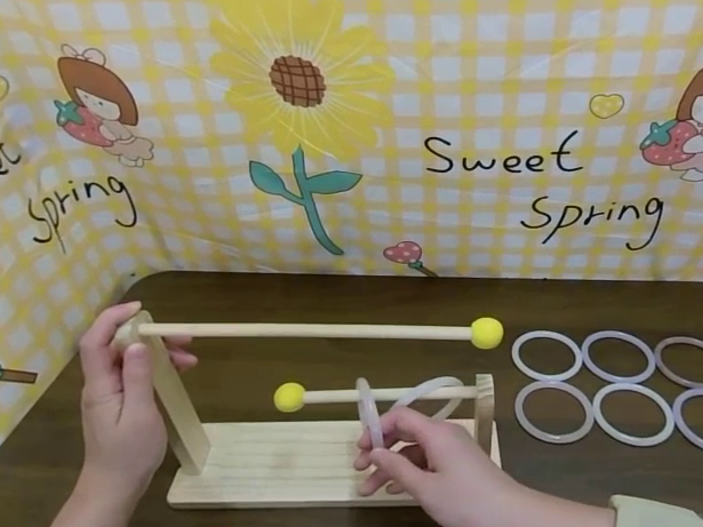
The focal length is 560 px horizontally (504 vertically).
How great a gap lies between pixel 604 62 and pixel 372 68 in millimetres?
208

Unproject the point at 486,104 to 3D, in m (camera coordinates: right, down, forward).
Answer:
(0.126, -0.165, 0.500)

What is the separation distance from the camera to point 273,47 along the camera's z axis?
20.14 inches

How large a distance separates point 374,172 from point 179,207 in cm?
25.5

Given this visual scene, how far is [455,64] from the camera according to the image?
1.546ft

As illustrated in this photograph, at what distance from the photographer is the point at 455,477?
1.199ft

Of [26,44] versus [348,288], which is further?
[348,288]

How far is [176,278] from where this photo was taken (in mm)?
820

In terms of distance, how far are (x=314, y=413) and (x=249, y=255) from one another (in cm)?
25.1

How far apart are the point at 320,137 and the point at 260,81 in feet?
0.273

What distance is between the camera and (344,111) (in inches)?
21.23

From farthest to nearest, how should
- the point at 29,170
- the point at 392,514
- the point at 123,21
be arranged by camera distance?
the point at 29,170
the point at 123,21
the point at 392,514

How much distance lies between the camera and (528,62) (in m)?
0.462

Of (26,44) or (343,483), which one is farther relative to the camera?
(26,44)

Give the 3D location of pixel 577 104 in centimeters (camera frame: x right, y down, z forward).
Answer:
(21.0, -16.4, 48.6)

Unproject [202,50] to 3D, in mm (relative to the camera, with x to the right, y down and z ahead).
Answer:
(-145, -231, 549)

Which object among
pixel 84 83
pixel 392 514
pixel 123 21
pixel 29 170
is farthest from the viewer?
pixel 29 170

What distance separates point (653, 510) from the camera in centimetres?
33.8

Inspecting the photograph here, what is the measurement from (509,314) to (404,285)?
14.8 cm

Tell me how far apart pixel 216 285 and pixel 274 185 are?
0.682 feet

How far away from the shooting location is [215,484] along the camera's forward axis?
0.513 m

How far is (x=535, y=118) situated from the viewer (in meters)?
0.504

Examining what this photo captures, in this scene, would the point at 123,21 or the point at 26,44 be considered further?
the point at 26,44
